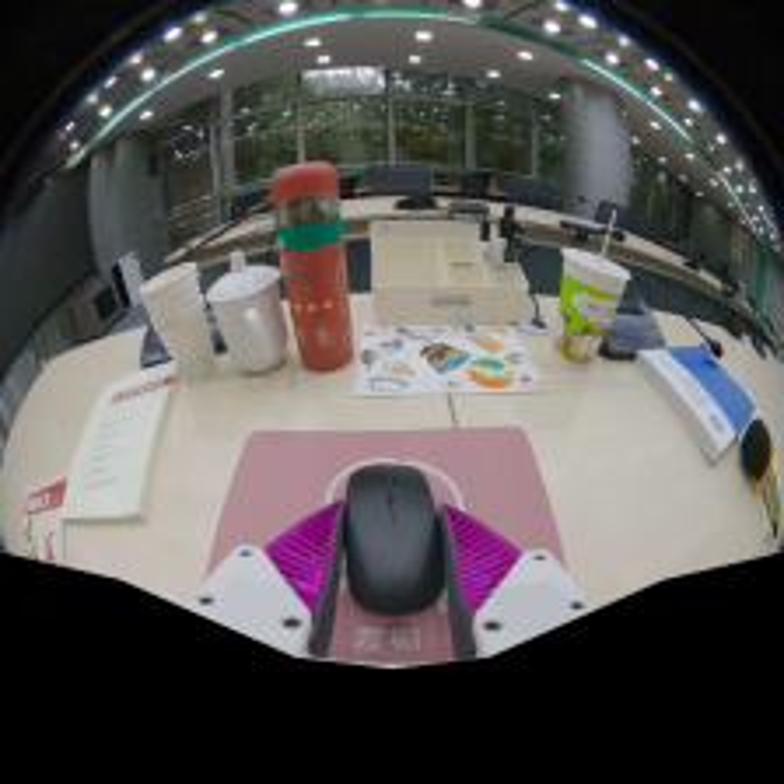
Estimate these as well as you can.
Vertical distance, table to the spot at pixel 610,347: 1.7 centimeters.
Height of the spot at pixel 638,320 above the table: 4.0 centimeters.
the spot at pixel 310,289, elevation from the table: 10.0 centimeters.
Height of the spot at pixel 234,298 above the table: 10.5 centimeters.
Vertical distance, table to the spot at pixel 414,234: 10.3 centimeters.
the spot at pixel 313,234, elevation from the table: 15.4 centimeters.
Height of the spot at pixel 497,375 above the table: 0.0 centimeters.
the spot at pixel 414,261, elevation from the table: 7.1 centimeters.
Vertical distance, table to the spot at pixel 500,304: 3.1 centimeters.
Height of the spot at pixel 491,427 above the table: 0.0 centimeters.
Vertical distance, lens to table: 20.9 centimeters.
